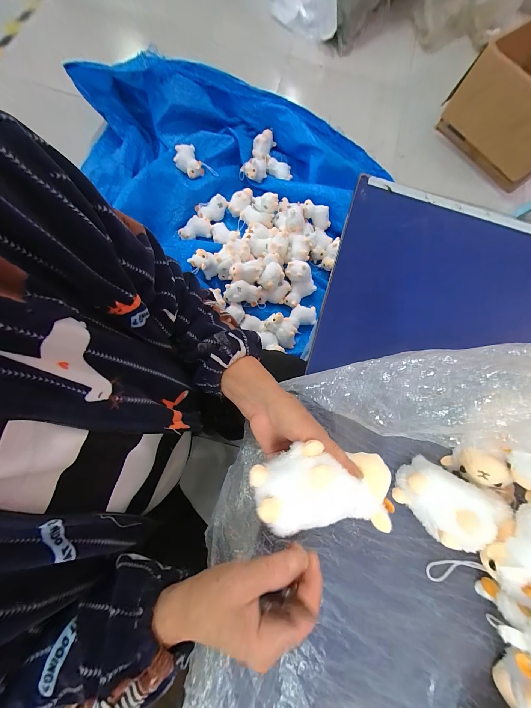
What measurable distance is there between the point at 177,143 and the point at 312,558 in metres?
1.18

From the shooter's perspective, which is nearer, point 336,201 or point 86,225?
point 86,225

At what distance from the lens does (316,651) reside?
265 mm

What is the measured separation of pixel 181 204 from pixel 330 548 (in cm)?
102.3

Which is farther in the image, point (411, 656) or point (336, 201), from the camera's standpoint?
point (336, 201)

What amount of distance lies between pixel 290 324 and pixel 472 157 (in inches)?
43.51

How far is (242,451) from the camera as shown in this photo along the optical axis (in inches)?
12.97

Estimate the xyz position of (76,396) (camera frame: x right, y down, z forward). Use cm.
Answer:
(-14.2, 3.2, 20.0)

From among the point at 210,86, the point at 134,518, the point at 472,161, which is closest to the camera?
the point at 134,518

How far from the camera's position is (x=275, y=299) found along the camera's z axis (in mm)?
907

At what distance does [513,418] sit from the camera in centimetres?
21.5

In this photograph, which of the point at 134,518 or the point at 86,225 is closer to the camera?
the point at 86,225

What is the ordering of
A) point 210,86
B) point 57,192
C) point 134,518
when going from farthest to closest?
point 210,86, point 134,518, point 57,192

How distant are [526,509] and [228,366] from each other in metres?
0.33

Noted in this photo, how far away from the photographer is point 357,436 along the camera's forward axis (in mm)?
321

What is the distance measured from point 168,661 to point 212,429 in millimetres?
307

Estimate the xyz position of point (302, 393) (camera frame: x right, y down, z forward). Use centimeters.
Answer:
(4.3, 4.6, 31.0)

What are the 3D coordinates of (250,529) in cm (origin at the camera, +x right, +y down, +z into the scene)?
(-1.7, 19.9, 30.0)

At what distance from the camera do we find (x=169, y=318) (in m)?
0.29

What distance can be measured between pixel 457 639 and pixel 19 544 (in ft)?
1.38

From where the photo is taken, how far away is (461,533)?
0.830ft

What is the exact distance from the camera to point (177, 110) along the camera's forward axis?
0.86 meters

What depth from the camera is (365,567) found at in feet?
0.95
